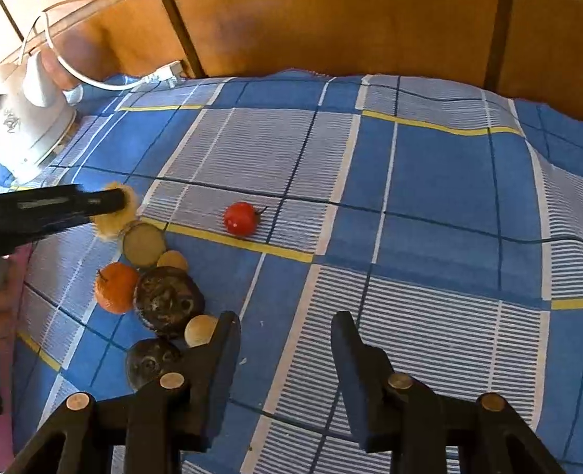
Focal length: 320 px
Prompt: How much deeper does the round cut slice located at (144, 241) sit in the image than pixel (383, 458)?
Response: 78mm

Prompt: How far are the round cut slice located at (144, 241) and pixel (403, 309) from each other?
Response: 191mm

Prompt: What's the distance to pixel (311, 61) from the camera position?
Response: 347mm

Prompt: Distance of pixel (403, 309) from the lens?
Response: 193mm

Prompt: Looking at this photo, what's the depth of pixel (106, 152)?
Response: 335mm

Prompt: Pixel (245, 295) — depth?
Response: 218mm

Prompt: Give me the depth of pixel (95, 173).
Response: 318mm

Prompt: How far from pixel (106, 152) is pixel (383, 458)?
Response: 408mm

